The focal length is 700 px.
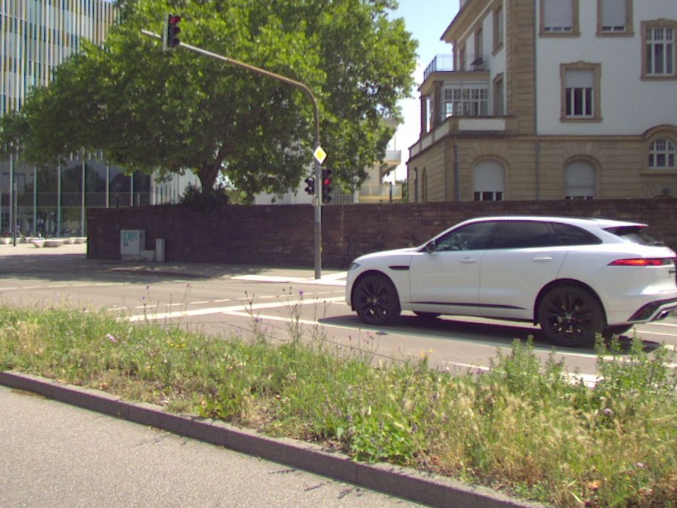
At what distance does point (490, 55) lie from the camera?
135ft

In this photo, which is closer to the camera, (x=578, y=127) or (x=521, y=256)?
(x=521, y=256)

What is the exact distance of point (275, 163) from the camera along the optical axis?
93.9 feet

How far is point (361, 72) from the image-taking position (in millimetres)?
26399

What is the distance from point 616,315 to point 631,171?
3095 cm

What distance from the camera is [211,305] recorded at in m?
13.3

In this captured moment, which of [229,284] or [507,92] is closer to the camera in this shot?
[229,284]

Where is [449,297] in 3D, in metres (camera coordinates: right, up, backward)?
(1.53, -0.57, -10.12)

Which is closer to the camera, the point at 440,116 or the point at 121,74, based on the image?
the point at 121,74

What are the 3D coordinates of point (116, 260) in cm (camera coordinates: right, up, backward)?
(-1008, -30, -3101)

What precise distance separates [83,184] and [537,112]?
157 feet

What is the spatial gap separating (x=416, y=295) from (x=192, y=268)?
56.5 feet

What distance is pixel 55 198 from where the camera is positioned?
68.4 metres

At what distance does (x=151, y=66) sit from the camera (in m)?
23.6

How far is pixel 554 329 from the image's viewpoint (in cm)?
931

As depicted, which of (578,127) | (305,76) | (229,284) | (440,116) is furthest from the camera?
(440,116)

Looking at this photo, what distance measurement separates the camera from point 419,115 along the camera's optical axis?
152 ft

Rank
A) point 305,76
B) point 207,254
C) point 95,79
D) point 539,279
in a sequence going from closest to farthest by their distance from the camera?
point 539,279 < point 305,76 < point 95,79 < point 207,254

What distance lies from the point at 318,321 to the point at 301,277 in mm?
11579

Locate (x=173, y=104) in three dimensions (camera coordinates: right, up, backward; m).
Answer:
(-5.34, 4.70, -22.09)

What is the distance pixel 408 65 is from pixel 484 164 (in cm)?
995

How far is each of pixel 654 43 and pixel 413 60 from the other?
15580mm

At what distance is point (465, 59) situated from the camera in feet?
155
